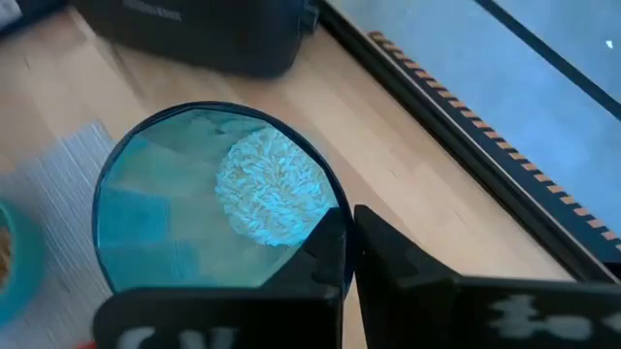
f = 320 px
estimated 3D distance, the surface at 574,269 to the surface at 240,211: 0.386 m
distance from camera to the surface at 445,269: 0.062 m
true distance the surface at 445,269 to the surface at 78,49: 0.484 m
estimated 3D distance, the surface at 600,18 to the surface at 80,261: 2.208 m
distance camera to the surface at 78,49: 0.385 m
the surface at 240,211 distance from viewpoint: 0.121 m
the surface at 80,261 depth estimate: 0.316 m
depth at the surface at 600,18: 1.519 m
